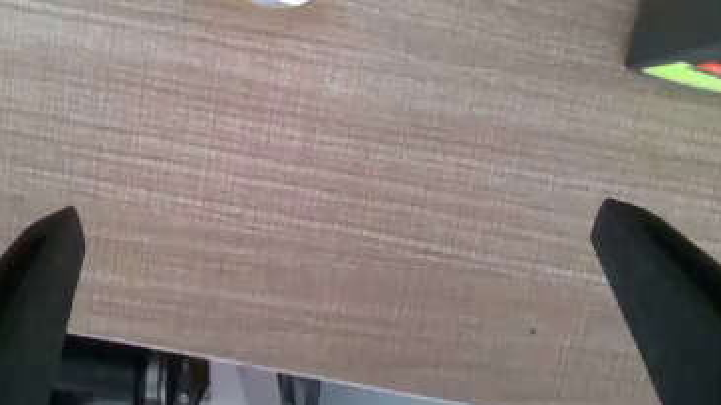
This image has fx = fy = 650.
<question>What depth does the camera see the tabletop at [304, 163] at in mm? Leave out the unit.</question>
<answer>275</answer>
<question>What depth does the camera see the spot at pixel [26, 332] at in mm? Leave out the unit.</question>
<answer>88</answer>
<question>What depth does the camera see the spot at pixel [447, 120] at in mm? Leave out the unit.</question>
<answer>277</answer>
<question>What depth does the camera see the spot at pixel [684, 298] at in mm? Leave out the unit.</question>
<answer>101</answer>
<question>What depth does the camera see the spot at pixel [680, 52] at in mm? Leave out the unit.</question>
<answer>235</answer>
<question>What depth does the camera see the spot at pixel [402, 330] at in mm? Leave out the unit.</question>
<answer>282</answer>
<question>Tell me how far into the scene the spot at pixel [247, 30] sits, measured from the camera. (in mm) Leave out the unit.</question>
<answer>270</answer>
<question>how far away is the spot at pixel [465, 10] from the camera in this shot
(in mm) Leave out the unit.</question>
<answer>275</answer>
